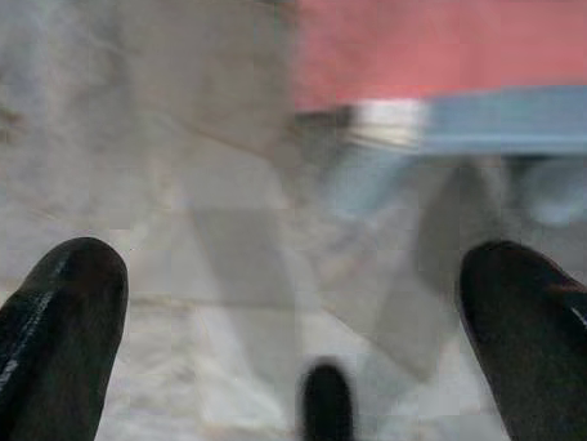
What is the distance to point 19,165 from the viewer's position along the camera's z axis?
71.0 cm

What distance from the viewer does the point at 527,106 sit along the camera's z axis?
1.356 ft

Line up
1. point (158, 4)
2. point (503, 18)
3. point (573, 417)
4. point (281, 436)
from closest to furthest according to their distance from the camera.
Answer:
point (573, 417) → point (503, 18) → point (281, 436) → point (158, 4)

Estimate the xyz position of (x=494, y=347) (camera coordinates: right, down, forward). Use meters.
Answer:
(0.034, 0.022, 0.091)

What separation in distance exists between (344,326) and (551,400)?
2.034 feet

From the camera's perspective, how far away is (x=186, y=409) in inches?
26.04

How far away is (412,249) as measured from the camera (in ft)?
2.299

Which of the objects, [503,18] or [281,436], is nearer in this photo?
[503,18]

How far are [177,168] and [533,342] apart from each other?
0.674 metres

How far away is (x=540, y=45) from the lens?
0.359 metres

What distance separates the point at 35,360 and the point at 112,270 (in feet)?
0.101

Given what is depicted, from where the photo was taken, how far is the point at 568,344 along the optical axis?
0.072m

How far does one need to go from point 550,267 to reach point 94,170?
0.708m

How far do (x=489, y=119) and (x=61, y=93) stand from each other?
0.602 meters

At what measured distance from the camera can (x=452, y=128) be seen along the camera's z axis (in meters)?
0.417

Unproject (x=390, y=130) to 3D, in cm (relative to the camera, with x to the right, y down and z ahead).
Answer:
(7.2, -6.6, 39.7)

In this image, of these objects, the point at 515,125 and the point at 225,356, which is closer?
the point at 515,125

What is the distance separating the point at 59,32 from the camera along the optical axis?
78.0cm

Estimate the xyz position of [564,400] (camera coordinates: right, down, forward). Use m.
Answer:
(0.036, 0.024, 0.072)

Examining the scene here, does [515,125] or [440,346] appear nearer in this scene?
[515,125]

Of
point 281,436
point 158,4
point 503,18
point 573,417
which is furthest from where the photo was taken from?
point 158,4

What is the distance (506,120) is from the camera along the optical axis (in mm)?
416

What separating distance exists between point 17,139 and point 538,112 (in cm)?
65.4
